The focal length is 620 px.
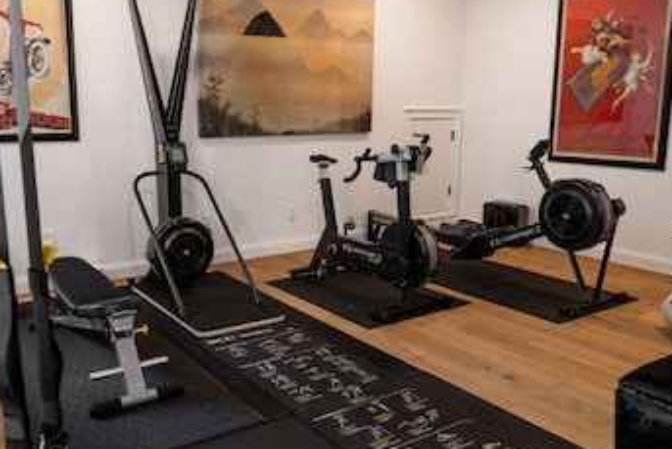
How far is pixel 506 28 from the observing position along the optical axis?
5857 mm

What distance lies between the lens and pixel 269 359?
3.19m

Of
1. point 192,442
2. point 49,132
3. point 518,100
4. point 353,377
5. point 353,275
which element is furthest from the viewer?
point 518,100

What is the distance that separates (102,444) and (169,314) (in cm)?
142

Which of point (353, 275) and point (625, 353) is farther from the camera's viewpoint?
point (353, 275)

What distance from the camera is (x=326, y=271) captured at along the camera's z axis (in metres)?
4.68

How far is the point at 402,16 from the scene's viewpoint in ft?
18.7

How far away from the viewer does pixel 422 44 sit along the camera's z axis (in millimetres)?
5905

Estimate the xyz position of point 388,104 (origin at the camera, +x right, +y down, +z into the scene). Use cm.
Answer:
(48, -112, 580)

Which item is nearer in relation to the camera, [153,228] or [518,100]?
[153,228]

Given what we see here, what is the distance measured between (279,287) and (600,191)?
2.19 m

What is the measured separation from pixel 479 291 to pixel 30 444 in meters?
3.80

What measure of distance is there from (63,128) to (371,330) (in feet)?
8.10

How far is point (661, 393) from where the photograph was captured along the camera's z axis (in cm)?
164

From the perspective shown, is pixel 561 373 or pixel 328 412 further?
pixel 561 373

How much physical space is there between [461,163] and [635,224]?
183 cm

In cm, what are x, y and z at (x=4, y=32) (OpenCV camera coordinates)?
(-207, -120, 370)

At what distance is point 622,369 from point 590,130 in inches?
105

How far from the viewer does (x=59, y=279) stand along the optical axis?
2977 millimetres

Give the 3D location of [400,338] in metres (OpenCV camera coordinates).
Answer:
(0.36, 0.64, 3.54)

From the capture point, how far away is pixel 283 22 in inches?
195

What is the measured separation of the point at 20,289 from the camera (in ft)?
13.1

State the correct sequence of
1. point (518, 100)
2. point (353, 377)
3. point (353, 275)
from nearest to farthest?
point (353, 377) → point (353, 275) → point (518, 100)
